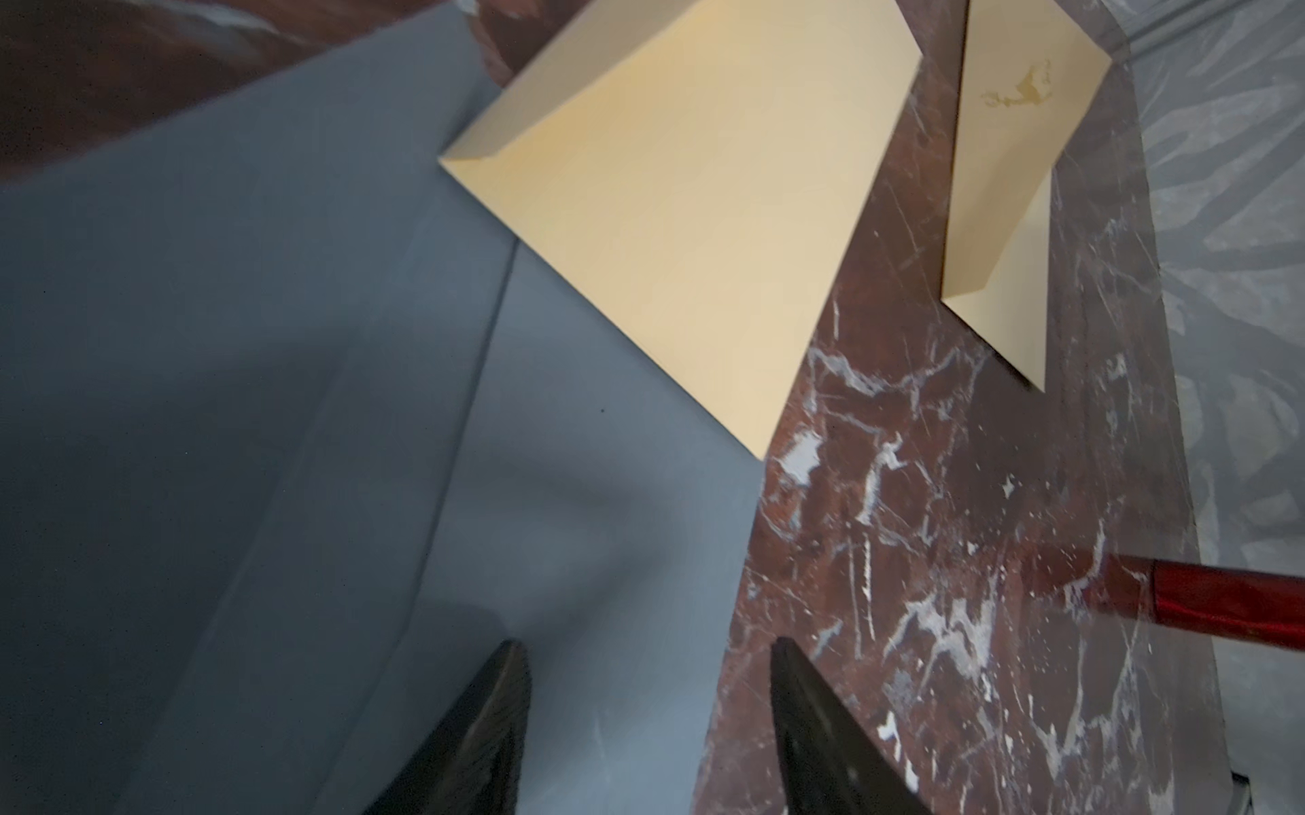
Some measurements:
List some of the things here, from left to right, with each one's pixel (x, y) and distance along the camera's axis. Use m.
- folded yellow paper: [702, 172], 0.139 m
- folded yellow paper: [1030, 75], 0.229 m

